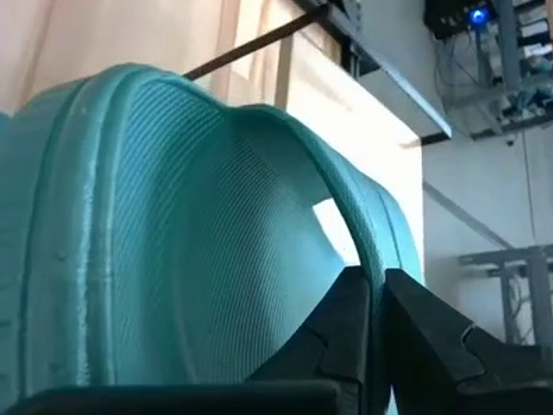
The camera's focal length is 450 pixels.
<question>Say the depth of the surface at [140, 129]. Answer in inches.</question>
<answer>4.6</answer>
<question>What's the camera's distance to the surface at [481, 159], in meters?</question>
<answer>3.573</answer>
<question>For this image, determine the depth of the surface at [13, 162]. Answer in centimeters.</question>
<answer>9.5</answer>
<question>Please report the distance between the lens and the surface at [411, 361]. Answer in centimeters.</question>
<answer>7.4</answer>
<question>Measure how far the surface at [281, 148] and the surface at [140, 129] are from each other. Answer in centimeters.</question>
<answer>4.4</answer>
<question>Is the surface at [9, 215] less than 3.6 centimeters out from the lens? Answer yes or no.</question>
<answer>no</answer>
